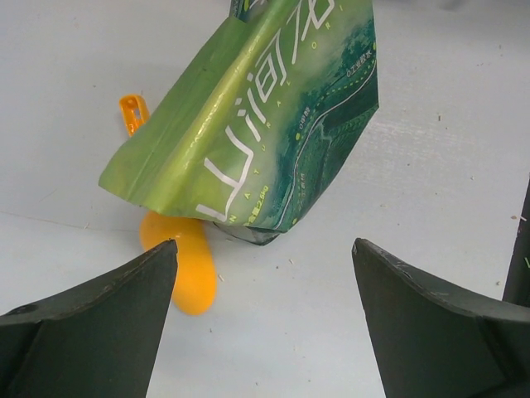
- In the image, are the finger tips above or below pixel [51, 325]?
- In the image, the finger tips are above pixel [51, 325].
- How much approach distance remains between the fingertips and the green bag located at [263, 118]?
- The green bag located at [263, 118] is 0.063 metres ahead.
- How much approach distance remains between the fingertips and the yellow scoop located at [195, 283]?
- The yellow scoop located at [195, 283] is 0.056 metres ahead.
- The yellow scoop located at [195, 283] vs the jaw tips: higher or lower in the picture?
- In the picture, the yellow scoop located at [195, 283] appears lower than the jaw tips.
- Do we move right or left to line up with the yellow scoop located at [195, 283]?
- I'm going with left.
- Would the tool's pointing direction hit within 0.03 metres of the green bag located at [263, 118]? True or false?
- true
